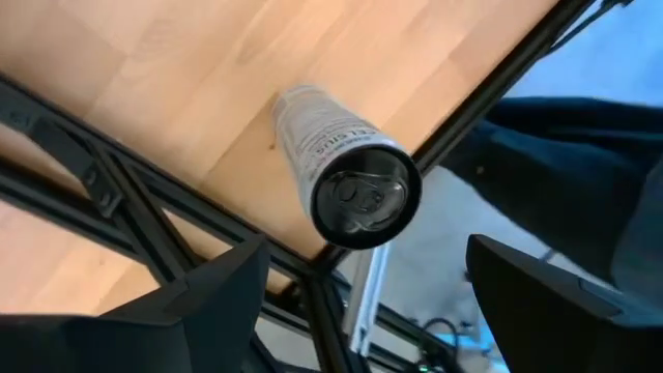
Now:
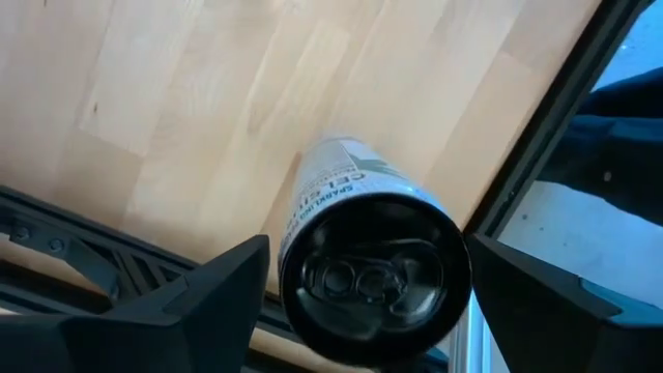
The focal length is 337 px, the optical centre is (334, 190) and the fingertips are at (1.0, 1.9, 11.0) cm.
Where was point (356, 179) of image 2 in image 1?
[370, 133]
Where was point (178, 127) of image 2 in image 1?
[171, 37]
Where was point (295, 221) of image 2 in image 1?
[329, 150]
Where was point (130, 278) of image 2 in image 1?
[106, 168]
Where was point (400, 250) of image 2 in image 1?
[384, 181]
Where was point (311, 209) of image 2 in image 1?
[343, 145]
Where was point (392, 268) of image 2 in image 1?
[378, 191]
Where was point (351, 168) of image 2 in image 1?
[361, 124]
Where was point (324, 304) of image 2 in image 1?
[335, 206]
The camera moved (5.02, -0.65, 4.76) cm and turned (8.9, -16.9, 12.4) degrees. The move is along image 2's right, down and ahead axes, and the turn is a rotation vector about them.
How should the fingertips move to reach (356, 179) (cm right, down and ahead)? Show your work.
Same point in image 1: (370, 133)
Lens distortion: small
With the camera's turn undone = (370, 133) rotated by (-8.9, 16.9, -12.4) degrees = (466, 166)
Disparity in x = 466 - 356 = 110 px
Pixels from centre = 466 - 334 = 132 px
Depth = (focal length * move right - pixels from centre * move ahead) / disparity = (337 * 5.02 - 132 * 4.76) / 110 = (1691.74 - 628.32) / 110 = 1063.42 / 110 = 9.7 cm
Right of the camera = (x - centre x) * depth / focal length = (356 - 334) * 9.7 / 337 = 0.6 cm
Down from the camera = (y - centre y) * depth / focal length = (179 - 190) * 9.7 / 337 = -0.3 cm
From the fingertips = (right, down, depth) - fingertips = (0.6, -0.3, 9.7) - (1.0, 1.9, 11.0) = (-0.4, -2.2, -1.3) cm
Between the fingers? no
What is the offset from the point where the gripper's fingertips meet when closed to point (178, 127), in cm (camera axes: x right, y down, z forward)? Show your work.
Same point in image 1: (171, 37)
Lens distortion: small
With the camera's turn undone = (171, 37) rotated by (-8.9, 16.9, -12.4) degrees = (266, 130)
Disparity in x = 266 - 178 = 88 px
Pixels from centre = 266 - 334 = -68 px
Depth = (focal length * move right - pixels from centre * move ahead) / disparity = (337 * 5.02 - (-68) * 4.76) / 88 = (1691.74 - (-323.68)) / 88 = 2015.42 / 88 = 22.9 cm
Right of the camera = (x - centre x) * depth / focal length = (178 - 334) * 22.9 / 337 = -10.6 cm
Down from the camera = (y - centre y) * depth / focal length = (127 - 190) * 22.9 / 337 = -4.3 cm
From the fingertips = (right, down, depth) - fingertips = (-10.6, -4.3, 22.9) - (1.0, 1.9, 11.0) = (-11.6, -6.2, 11.9) cm
Between the fingers? no
